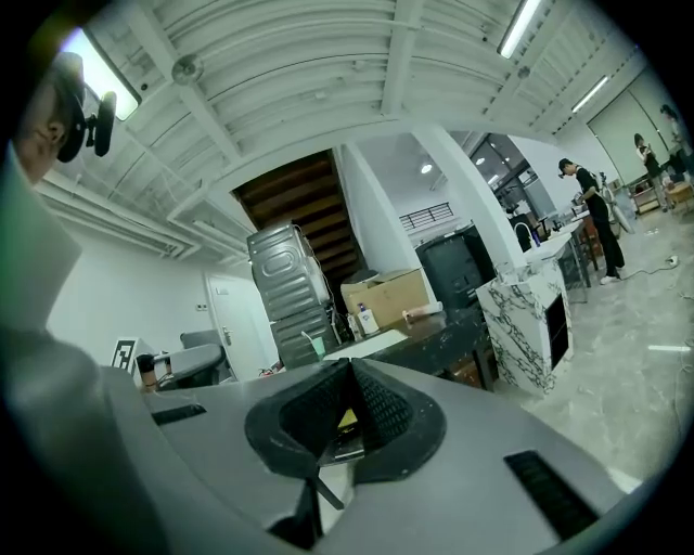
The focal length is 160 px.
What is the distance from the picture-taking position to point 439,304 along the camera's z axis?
2.634 feet

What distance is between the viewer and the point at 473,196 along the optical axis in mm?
1251

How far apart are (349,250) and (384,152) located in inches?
81.15

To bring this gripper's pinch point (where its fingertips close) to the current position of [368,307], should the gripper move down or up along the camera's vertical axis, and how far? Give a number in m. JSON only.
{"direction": "down", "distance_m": 0.139}

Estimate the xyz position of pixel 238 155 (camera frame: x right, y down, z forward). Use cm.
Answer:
(-107.6, -117.9, 116.7)

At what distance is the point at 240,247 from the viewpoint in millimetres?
2666

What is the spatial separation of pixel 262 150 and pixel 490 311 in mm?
2414

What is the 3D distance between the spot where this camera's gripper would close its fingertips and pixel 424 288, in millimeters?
1094

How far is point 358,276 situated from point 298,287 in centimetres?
84.5

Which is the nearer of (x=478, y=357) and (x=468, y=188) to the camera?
(x=478, y=357)

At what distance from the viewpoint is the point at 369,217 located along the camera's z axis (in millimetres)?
1897

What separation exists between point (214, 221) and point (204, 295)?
47.43 inches

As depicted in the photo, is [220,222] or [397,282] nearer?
[397,282]

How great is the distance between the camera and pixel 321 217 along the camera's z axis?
2.346m

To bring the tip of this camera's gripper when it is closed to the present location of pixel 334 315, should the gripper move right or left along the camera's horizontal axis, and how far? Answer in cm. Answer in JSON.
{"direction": "left", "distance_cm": 12.9}

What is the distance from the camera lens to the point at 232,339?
2.418 metres

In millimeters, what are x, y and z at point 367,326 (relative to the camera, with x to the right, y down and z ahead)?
(108, 310, 1011)

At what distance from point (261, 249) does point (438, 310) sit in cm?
147.5

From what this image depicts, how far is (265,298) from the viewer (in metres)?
1.326

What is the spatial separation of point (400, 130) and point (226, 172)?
1998mm

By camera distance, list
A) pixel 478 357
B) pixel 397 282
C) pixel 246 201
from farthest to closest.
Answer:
pixel 246 201 > pixel 397 282 > pixel 478 357

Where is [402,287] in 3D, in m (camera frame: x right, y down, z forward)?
(0.349, 0.065, 1.053)

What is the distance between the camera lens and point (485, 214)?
1.203m

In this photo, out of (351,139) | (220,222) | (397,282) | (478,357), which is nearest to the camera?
(478,357)

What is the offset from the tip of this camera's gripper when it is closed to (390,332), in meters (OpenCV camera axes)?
(0.230, 0.243, 0.747)

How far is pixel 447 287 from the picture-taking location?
1.373 metres

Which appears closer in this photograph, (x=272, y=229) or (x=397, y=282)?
(x=397, y=282)
